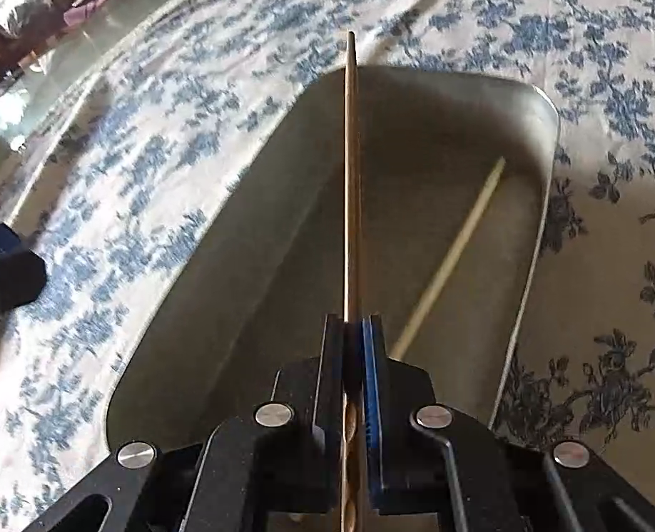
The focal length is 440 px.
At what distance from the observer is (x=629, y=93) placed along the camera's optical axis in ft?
0.708

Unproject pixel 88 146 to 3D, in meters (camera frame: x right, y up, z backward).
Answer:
(-0.216, 0.101, -0.341)

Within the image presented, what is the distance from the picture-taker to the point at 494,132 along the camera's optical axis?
193 mm

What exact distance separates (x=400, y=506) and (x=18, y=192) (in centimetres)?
42.5

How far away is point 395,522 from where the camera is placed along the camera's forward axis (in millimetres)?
144

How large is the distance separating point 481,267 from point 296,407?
0.127 metres

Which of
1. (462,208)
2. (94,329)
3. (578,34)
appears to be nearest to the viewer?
(462,208)

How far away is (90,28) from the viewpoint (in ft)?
1.874

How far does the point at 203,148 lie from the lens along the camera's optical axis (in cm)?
28.7

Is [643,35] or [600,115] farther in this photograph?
[643,35]

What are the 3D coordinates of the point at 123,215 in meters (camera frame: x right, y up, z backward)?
(-0.138, 0.032, -0.274)

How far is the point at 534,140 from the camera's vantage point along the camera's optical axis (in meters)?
0.179

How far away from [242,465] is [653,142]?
0.256 metres

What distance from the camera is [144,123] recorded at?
1.087 ft

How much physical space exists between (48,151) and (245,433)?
387 millimetres

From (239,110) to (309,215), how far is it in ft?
0.414

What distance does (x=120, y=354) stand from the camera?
0.214 metres

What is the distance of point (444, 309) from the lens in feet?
0.599

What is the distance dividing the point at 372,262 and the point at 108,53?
0.473 meters

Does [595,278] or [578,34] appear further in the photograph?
[578,34]

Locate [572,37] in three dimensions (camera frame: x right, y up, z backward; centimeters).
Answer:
(18.1, 16.6, -25.6)

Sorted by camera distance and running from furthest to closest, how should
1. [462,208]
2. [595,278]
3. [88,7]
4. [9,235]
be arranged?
[88,7] → [462,208] → [595,278] → [9,235]

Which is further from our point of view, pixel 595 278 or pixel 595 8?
pixel 595 8
